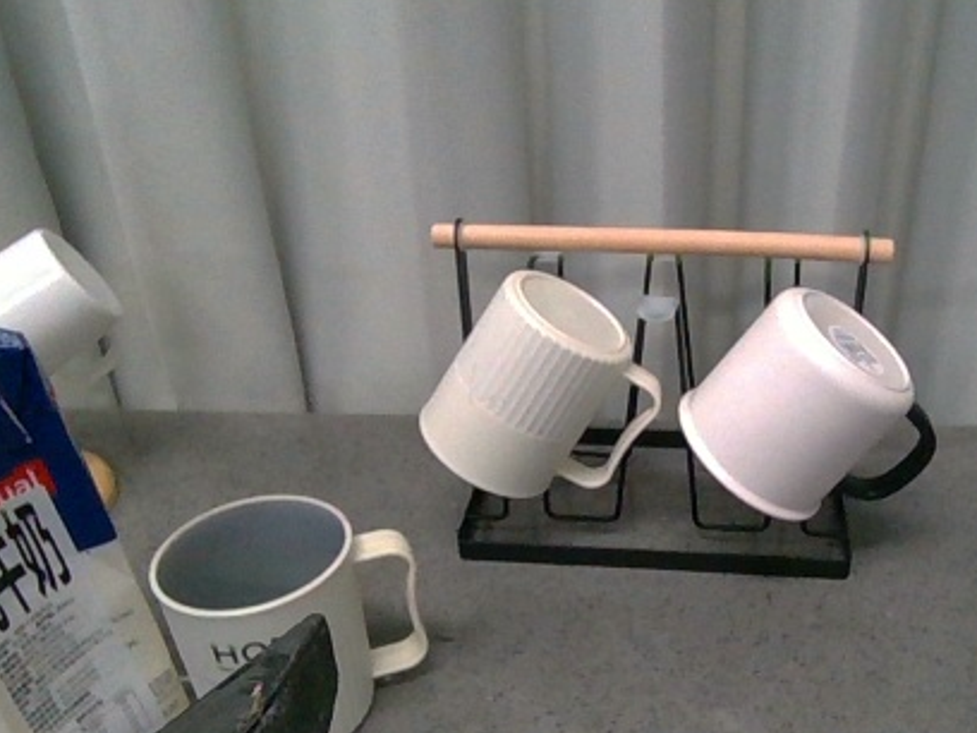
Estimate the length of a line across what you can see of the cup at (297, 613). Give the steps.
Real span: about 13.3 cm
Edges: (154, 556), (421, 663)
Span in pixels = sqrt((421 - 154)^2 + (663 - 556)^2) = 288 px
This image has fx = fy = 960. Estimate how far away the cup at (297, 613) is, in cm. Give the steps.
Depth = focal length * real span / span in pixels = 960 * 13.3 / 288 = 44.3 cm
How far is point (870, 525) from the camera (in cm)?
58.7
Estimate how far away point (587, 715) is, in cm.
45.5
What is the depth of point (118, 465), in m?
0.641
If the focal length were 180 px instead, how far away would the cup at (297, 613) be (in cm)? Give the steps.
Depth = focal length * real span / span in pixels = 180 * 13.3 / 288 = 8.3 cm
